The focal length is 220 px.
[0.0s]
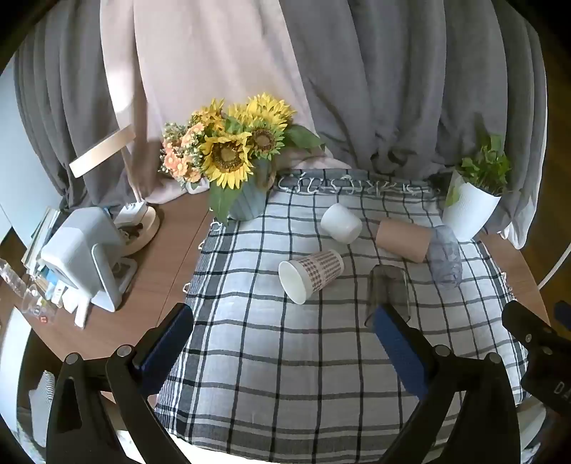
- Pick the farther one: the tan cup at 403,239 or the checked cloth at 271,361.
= tan cup
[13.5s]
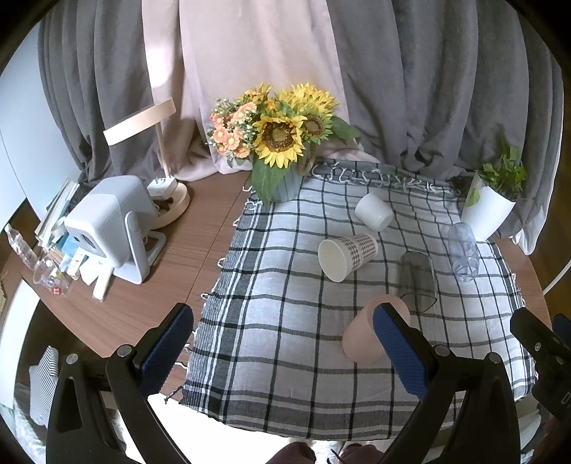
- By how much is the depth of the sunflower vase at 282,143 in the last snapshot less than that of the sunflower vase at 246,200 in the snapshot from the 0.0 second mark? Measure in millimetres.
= 117
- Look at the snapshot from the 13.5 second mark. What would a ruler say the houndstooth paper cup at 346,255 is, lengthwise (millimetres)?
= 105
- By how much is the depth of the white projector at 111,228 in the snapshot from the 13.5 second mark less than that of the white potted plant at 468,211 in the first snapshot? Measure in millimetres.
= 74
